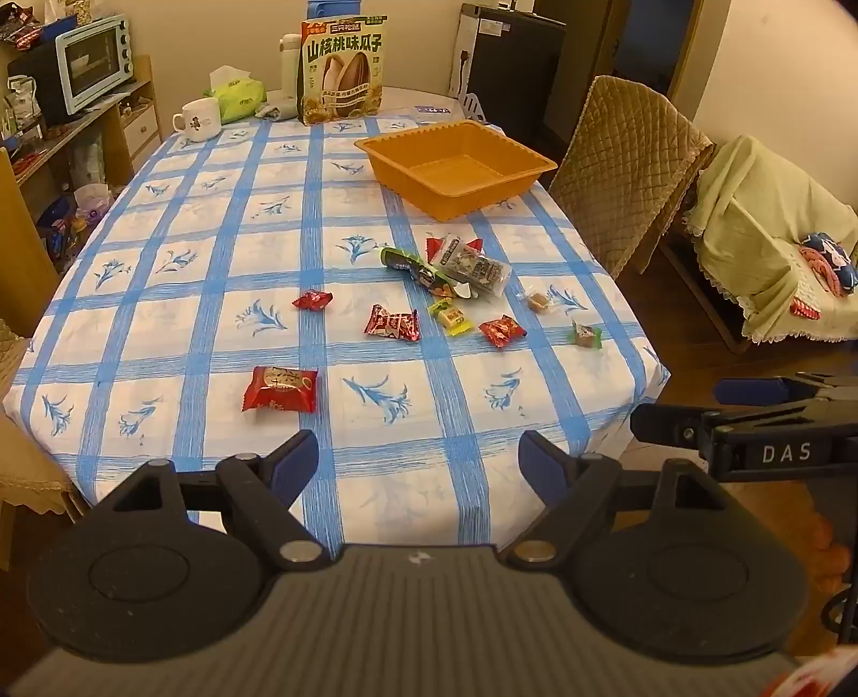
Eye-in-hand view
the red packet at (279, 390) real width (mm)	37
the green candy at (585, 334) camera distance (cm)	43
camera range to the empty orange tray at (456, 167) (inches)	27
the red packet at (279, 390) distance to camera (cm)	32
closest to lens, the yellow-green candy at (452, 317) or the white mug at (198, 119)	yellow-green candy
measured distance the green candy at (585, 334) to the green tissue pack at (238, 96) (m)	0.91
